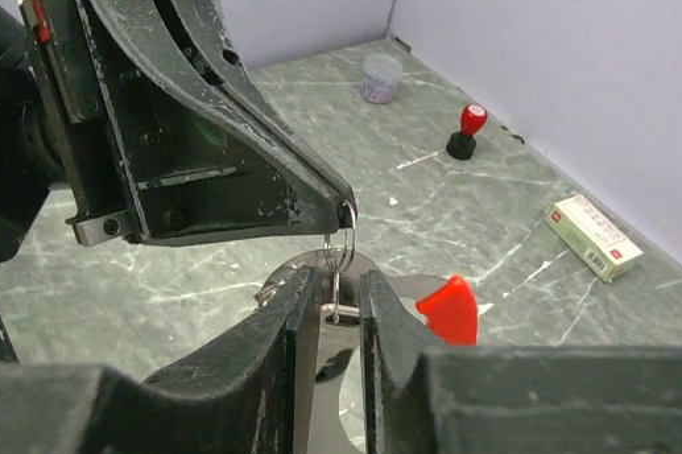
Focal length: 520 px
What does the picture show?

A scuffed black gripper and a pair of dark jaws meet at a metal ring, with a red-and-black stamp-like object, a small box and a clear plastic cup on the grey surface behind.

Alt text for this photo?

Dark robot grippers hold a small metal ring above a grey marbled surface.

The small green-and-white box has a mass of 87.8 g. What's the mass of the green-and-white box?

87.8 g

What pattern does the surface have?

It has a grey marbled pattern with pale, irregular veins.

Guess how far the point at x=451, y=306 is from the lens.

19 cm.

